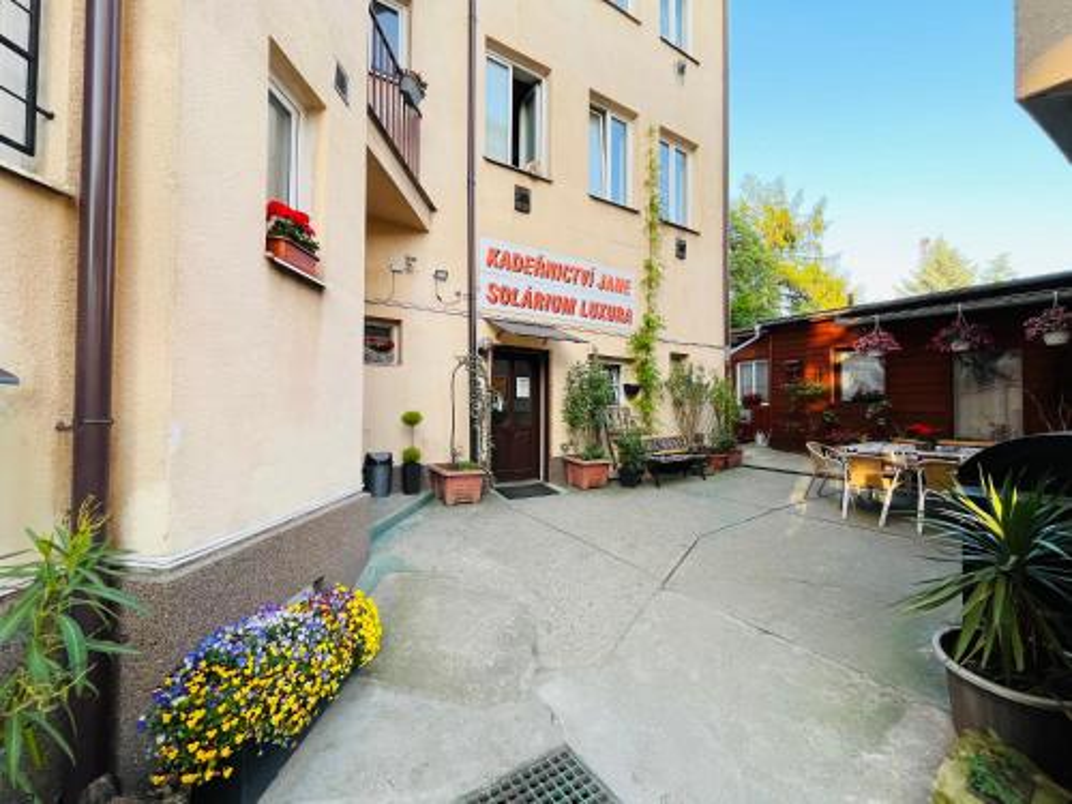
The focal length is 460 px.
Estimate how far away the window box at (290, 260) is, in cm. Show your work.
Endpoints: (266, 242), (320, 271)
Physical size ≈ 39.9 cm
Size in pixels = sqrt((320 - 266)^2 + (271 - 242)^2) = 61 px
Depth = focal length * physical size / size in pixels = 460 * 39.9 / 61 = 300.9 cm
